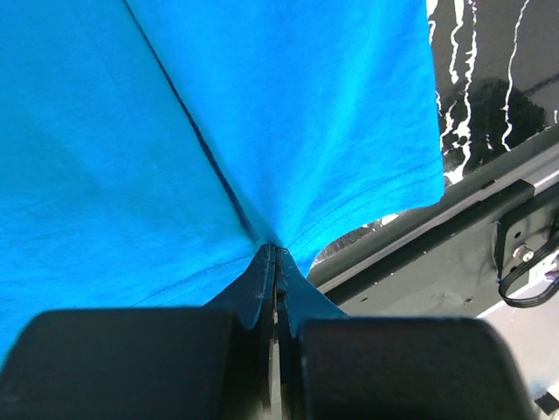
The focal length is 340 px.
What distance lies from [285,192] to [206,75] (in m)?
0.057

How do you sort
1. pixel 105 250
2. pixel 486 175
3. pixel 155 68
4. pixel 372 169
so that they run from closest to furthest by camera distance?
1. pixel 155 68
2. pixel 105 250
3. pixel 372 169
4. pixel 486 175

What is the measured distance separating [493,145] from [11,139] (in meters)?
0.230

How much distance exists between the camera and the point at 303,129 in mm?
138

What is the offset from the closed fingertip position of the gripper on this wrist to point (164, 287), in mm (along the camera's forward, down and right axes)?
(8, 15, -52)

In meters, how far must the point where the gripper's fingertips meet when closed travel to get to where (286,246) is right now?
0.013

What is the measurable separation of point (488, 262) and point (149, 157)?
0.836ft

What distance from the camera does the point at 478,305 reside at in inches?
11.34

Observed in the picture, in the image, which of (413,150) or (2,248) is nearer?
(2,248)

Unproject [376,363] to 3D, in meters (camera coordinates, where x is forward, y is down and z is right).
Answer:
(0.031, 0.014, 0.009)

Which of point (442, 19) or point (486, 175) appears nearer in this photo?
point (442, 19)

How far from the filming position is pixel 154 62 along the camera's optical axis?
0.112 m

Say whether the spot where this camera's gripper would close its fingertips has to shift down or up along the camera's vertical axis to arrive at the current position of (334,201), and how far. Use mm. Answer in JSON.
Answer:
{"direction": "up", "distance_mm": 25}

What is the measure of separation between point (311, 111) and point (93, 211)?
9.3 cm

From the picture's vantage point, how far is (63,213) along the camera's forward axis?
12.5 centimetres

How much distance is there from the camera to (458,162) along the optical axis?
0.638 ft

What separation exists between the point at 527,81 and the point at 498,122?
0.077 feet

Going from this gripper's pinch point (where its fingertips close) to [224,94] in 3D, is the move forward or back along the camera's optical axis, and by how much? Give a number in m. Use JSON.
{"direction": "back", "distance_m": 0.027}

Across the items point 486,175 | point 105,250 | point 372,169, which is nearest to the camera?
point 105,250

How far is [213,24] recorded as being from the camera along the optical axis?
0.110 meters

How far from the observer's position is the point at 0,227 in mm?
120

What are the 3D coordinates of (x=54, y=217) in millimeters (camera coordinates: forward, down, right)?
(125, 2, -84)

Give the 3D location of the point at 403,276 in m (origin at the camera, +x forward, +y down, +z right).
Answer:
(0.230, 0.043, 0.084)

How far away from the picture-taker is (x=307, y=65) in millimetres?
127

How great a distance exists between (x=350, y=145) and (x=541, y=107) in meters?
0.133

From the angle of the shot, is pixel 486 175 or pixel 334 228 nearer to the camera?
pixel 334 228

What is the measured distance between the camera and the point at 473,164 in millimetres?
201
